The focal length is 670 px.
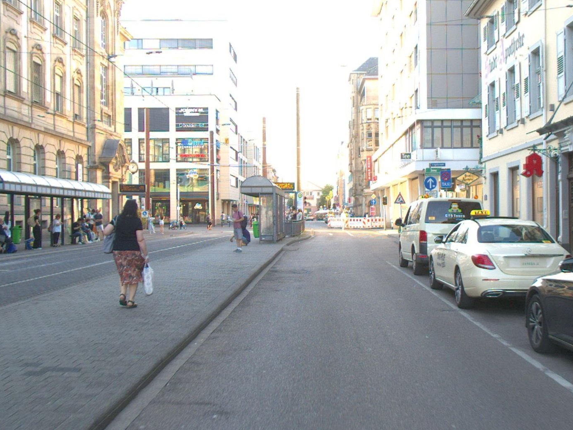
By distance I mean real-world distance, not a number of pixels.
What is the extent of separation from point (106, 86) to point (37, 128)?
14.5 meters

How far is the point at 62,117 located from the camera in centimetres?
4496

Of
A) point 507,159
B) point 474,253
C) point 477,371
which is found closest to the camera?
point 477,371

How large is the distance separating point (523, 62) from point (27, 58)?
28.7 m

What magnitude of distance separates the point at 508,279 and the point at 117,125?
4861 centimetres

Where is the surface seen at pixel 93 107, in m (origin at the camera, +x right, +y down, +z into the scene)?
(-13.98, -7.44, 50.08)

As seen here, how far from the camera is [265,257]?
21886 millimetres

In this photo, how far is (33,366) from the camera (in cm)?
630

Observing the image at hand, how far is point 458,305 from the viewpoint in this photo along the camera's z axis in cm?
1136

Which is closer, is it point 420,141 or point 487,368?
point 487,368

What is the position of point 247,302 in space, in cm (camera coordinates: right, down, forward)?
(-68, 146, 1185)

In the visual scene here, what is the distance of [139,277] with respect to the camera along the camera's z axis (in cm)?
1000

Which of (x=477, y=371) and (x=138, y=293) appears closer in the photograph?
(x=477, y=371)

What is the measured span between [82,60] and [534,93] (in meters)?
35.3

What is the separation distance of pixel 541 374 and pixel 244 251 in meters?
18.8

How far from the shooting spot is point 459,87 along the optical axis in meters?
44.6

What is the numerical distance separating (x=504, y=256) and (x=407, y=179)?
44.1 meters

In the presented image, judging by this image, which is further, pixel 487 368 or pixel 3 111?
pixel 3 111

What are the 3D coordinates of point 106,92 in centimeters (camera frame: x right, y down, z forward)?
(-1410, -916, 5414)

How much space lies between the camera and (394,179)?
57.5m

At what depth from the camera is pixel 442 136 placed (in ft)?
145

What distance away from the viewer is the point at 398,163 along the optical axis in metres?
52.2

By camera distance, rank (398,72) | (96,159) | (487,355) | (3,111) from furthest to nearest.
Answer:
(398,72) > (96,159) > (3,111) > (487,355)
